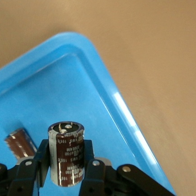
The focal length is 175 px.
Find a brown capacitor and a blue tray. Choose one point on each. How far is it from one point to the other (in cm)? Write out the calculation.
Brown capacitor: pixel (67, 144), depth: about 13.1 cm
Blue tray: pixel (112, 93), depth: about 21.4 cm
Difference across the image: about 6.3 cm
Depth difference = 21.4 - 13.1 = 8.3 cm
Distance = sqrt(difference across the image^2 + depth difference^2) = sqrt(6.3^2 + 8.3^2) = 10.4 cm
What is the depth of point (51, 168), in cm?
13.8
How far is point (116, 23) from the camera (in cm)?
23.3
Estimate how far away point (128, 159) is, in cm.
25.9
